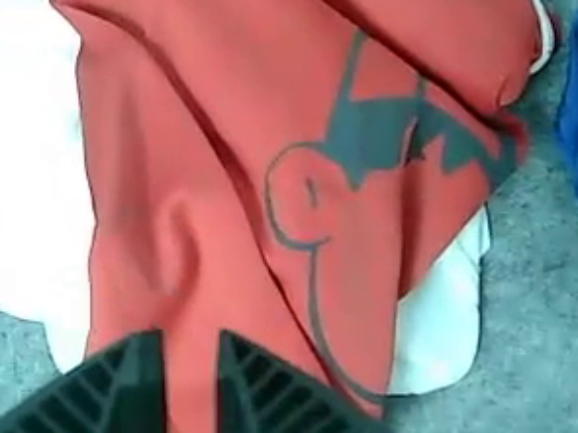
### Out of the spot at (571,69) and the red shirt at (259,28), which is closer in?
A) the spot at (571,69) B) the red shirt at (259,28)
B

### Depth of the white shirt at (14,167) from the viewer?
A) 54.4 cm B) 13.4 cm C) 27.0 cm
C

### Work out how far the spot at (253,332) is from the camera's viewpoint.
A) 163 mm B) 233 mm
B

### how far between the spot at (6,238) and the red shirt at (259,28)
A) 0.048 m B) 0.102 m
B

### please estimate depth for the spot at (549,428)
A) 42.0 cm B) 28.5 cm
B

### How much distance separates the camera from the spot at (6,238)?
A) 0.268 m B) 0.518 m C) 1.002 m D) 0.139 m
A

